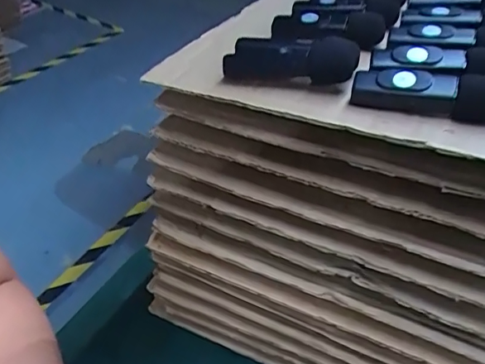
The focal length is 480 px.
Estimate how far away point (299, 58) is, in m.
0.239
